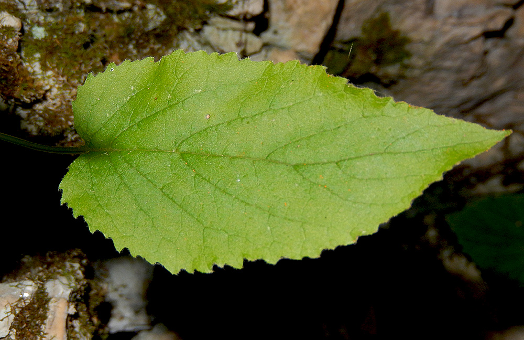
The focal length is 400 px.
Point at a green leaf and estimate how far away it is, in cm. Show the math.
Position in the image: (248, 158)
Edges: (72, 164), (506, 133)
Apparent size = √((506 − 72)² + (164 − 133)²) = 435 px
Physical size ≈ 8.0 cm
Depth = focal length × physical size ÷ apparent size = 400 × 8.0 ÷ 435 = 7.4 cm
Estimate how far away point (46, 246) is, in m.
0.099
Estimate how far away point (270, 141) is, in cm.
7.4
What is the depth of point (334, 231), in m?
0.069
